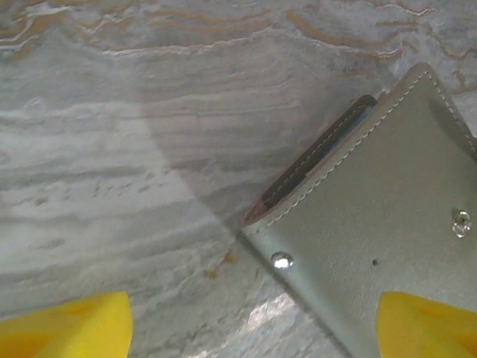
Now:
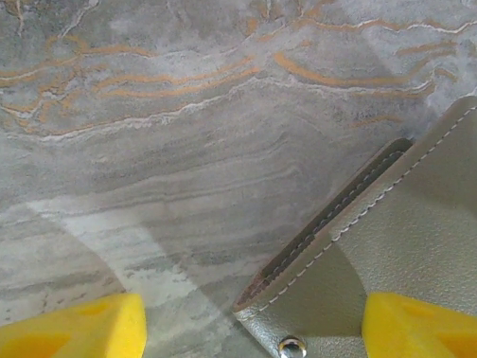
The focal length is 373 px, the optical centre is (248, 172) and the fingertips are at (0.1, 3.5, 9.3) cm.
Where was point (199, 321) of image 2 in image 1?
[219, 216]
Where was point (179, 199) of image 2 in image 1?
[208, 115]
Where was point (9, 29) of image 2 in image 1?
out of view
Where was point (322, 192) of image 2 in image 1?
[317, 124]
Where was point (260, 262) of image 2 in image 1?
[268, 175]
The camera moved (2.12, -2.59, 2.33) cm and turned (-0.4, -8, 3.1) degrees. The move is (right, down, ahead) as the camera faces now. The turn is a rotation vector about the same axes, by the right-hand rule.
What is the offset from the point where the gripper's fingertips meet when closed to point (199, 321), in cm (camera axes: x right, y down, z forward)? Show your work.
Match in image 1: (219, 216)
Lens distortion: small
Without the rotation = (219, 216) rotated by (0.4, 8, -3.1) degrees = (273, 213)
Shift in y = 213 - 321 = -108 px
Pixels from centre = 213 - 172 = 41 px
Depth = (focal length * move down - pixels from centre * move ahead) / shift = (373 * (-2.59) - 41 * 2.33) / (-108) = (-966.07 - 95.53) / (-108) = -1061.6 / (-108) = 9.8 cm
Right of the camera = (x - centre x) * depth / focal length = (199 - 248) * 9.8 / 373 = -1.3 cm
Down from the camera = (y - centre y) * depth / focal length = (321 - 172) * 9.8 / 373 = 3.9 cm
From the fingertips = (right, down, depth) - fingertips = (-1.3, 3.9, 9.8) - (0.1, 3.5, 9.3) = (-1.4, 0.4, 0.5) cm
If I closed now, would that point be between the fingertips? yes
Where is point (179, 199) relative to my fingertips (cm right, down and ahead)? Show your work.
Match in image 1: (208, 115)
Lens distortion: small
Without the rotation = (208, 115) rotated by (0.4, 8, -3.1) degrees = (257, 113)
Shift in y = 113 - 199 = -86 px
Pixels from centre = 113 - 172 = -59 px
Depth = (focal length * move down - pixels from centre * move ahead) / shift = (373 * (-2.59) - (-59) * 2.33) / (-86) = (-966.07 - (-137.47)) / (-86) = -828.6 / (-86) = 9.6 cm
Right of the camera = (x - centre x) * depth / focal length = (179 - 248) * 9.6 / 373 = -1.8 cm
Down from the camera = (y - centre y) * depth / focal length = (199 - 172) * 9.6 / 373 = 0.7 cm
From the fingertips = (right, down, depth) - fingertips = (-1.8, 0.7, 9.6) - (0.1, 3.5, 9.3) = (-1.9, -2.8, 0.3) cm
If I closed now, would that point be between the fingertips? no
